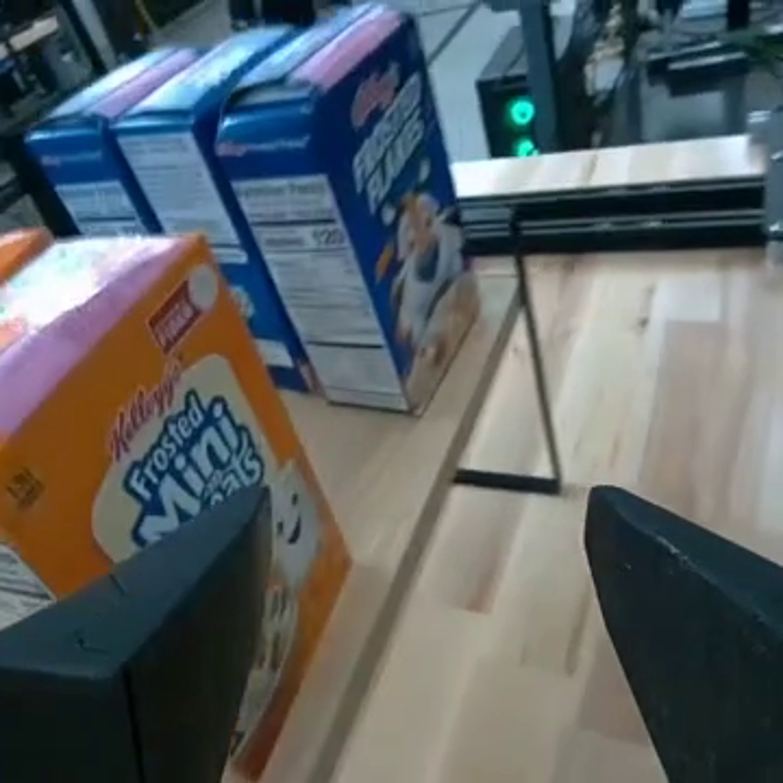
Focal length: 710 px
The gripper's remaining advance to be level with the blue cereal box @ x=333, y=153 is 115mm.
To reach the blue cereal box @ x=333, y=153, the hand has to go left.
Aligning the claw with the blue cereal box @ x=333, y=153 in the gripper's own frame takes 22mm to the left and 52mm up.
